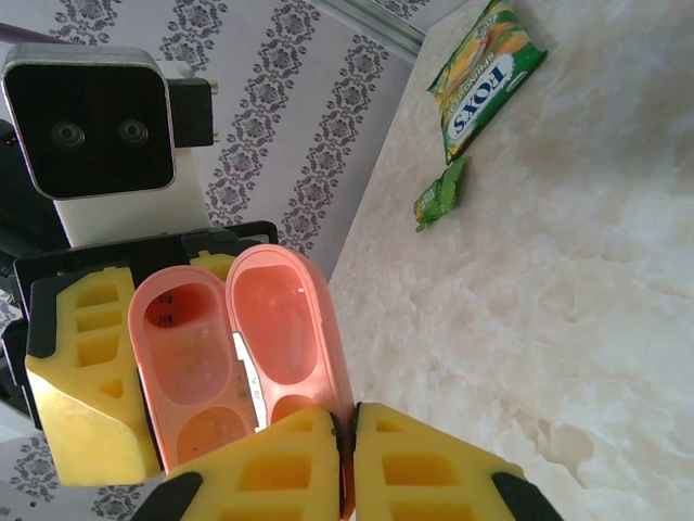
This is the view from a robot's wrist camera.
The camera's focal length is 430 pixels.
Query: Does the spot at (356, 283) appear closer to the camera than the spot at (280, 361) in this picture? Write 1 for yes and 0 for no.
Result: 0
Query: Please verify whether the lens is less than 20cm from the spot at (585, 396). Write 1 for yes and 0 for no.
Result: 0
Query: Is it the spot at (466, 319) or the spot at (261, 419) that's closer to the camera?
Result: The spot at (261, 419)
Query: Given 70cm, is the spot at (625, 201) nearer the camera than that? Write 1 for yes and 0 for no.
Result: 1
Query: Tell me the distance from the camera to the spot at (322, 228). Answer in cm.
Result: Approximately 77.1cm
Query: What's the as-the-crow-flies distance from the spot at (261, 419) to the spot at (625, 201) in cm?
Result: Approximately 26.9cm
